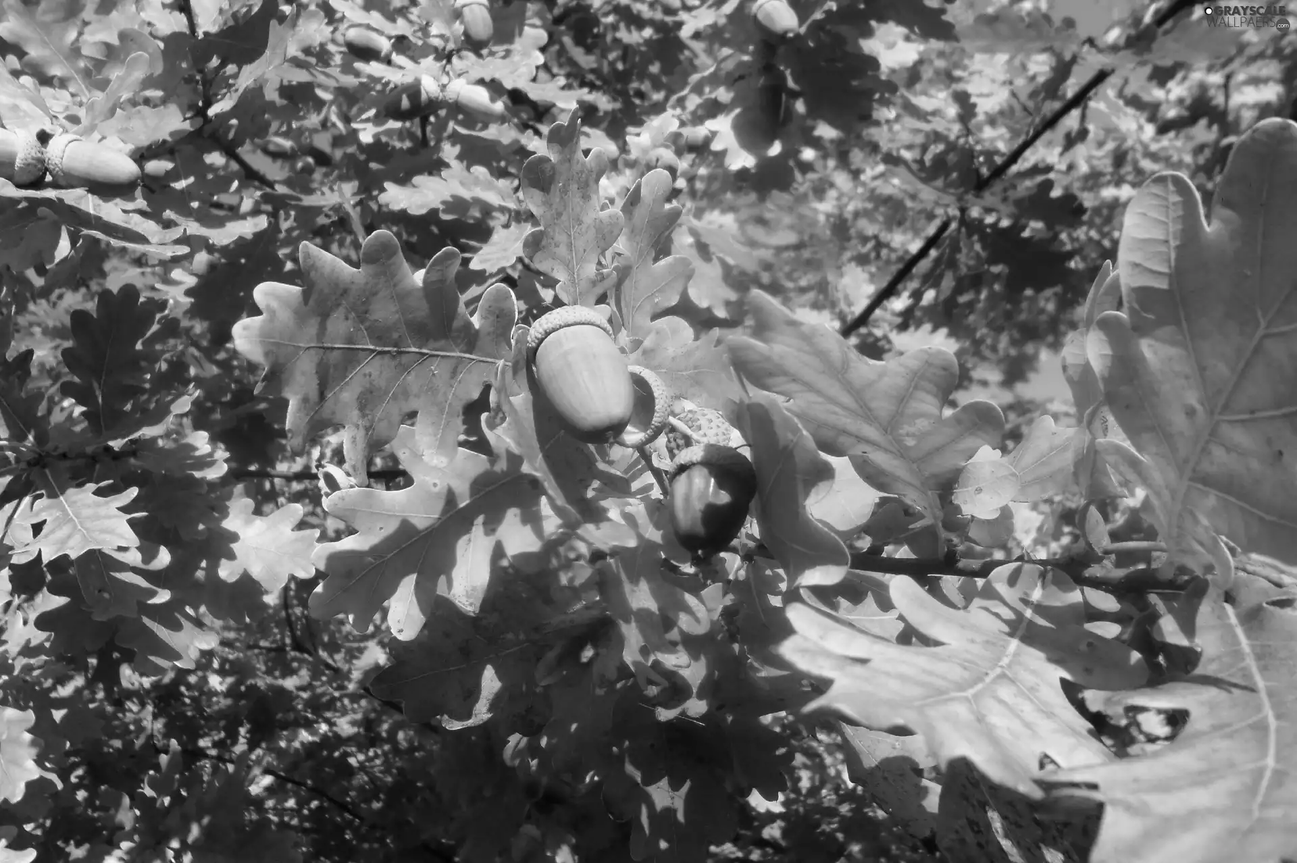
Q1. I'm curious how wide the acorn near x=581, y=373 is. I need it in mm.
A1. Around 18mm, I'd say.

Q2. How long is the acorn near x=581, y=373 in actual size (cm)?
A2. 2.9cm, roughly.

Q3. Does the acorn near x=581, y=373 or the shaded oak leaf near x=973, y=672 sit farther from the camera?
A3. Looks like the acorn.

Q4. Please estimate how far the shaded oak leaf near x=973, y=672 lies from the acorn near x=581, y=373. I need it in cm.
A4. Looks like 9.4cm.

